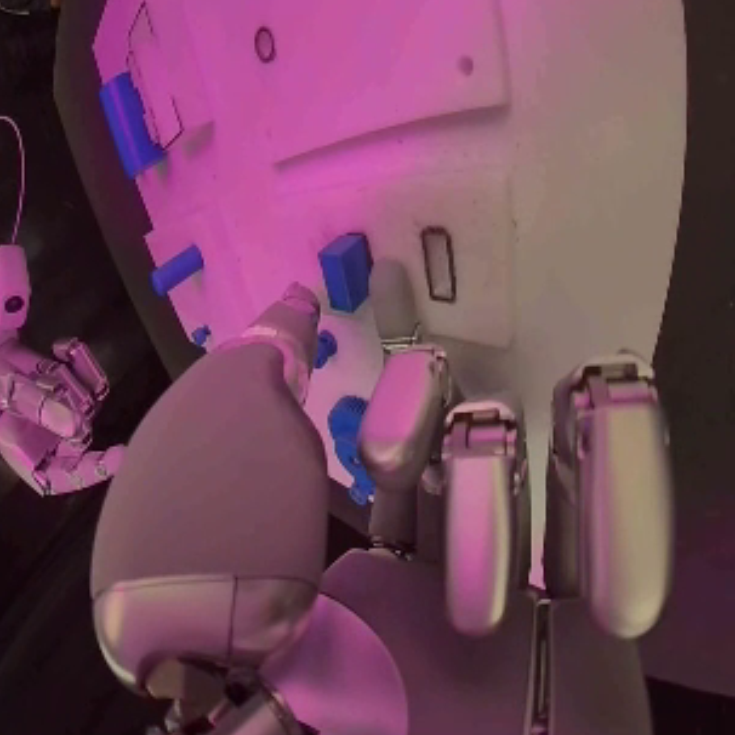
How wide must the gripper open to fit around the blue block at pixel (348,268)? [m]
Approx. 0.020 metres

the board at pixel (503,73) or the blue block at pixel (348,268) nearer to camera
The board

